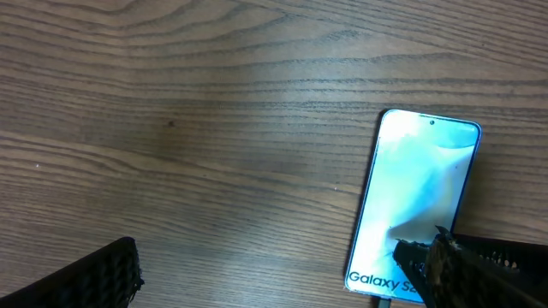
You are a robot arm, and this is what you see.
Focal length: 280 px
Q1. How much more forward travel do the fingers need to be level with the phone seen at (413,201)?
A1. about 0.118 m

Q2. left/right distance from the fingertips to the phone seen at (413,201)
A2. right by 0.115 m

